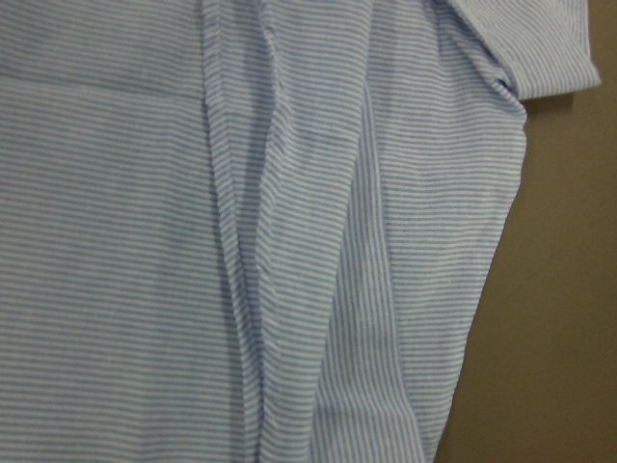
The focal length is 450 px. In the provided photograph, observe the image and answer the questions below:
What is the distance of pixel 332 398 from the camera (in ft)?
0.581

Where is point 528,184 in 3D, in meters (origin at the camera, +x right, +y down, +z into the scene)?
(0.105, -0.022, 0.213)

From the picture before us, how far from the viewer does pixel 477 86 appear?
200mm

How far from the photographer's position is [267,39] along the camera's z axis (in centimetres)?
18.1

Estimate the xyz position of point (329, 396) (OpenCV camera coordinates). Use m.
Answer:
(0.008, 0.066, 0.177)

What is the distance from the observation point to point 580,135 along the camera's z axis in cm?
22.1

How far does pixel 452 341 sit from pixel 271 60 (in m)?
0.140

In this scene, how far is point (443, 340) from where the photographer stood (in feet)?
0.629

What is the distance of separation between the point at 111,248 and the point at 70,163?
35 mm

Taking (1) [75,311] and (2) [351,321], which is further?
(2) [351,321]

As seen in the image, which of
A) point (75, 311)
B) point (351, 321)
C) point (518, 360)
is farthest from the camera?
point (518, 360)

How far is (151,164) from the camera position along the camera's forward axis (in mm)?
173

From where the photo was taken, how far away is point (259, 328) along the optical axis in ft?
0.558

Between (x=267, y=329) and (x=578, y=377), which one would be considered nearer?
(x=267, y=329)

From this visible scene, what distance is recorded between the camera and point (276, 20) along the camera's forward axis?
18.6 cm

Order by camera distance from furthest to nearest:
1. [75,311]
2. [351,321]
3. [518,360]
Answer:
[518,360], [351,321], [75,311]

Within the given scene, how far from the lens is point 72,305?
162 mm

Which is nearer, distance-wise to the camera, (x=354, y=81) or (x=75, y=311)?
(x=75, y=311)

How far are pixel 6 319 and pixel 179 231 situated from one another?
2.62 inches

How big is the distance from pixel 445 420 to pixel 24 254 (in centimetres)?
17.8

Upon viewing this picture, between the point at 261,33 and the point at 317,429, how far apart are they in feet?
0.531

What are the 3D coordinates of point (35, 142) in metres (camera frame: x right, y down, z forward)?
(-0.102, -0.033, 0.165)

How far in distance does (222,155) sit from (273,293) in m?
0.058
